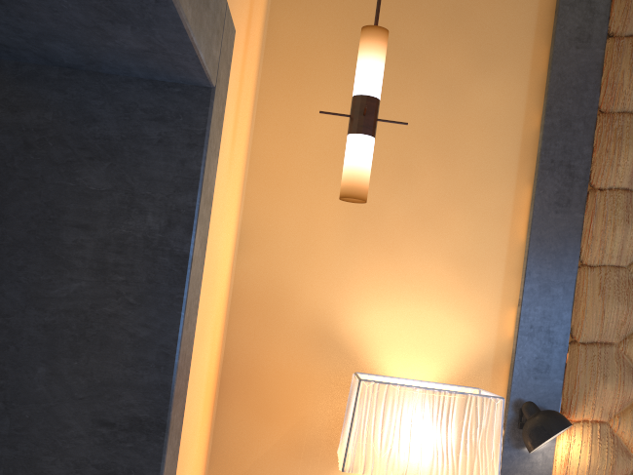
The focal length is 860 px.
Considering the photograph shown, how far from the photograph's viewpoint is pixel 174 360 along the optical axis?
2.04 m

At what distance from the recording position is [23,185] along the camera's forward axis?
6.84ft

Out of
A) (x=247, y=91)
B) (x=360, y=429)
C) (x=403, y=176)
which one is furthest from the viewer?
(x=403, y=176)

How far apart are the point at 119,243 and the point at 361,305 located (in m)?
1.40

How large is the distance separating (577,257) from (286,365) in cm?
118

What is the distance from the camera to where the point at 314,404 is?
3257 mm

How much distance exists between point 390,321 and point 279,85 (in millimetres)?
1001

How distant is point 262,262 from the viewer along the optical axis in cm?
331

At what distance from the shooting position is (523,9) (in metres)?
3.41

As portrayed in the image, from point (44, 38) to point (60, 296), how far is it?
583 mm

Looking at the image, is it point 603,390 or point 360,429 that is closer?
point 360,429

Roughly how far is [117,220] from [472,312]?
1652mm

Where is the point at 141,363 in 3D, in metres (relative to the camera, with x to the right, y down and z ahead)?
(-0.41, 0.30, 2.04)

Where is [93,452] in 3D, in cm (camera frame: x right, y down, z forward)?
(-53, 51, 202)

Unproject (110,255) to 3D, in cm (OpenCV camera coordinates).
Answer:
(-49, 4, 207)

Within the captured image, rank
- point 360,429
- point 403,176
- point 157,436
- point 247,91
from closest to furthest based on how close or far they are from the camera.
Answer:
point 157,436 → point 360,429 → point 247,91 → point 403,176

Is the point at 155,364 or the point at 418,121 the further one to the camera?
the point at 418,121

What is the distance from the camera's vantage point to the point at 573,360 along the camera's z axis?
3197 mm

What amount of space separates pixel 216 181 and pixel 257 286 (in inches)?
31.6

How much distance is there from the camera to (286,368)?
3271 mm

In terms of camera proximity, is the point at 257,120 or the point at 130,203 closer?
the point at 130,203

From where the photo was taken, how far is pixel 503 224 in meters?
3.32

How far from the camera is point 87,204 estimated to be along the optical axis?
2.08m
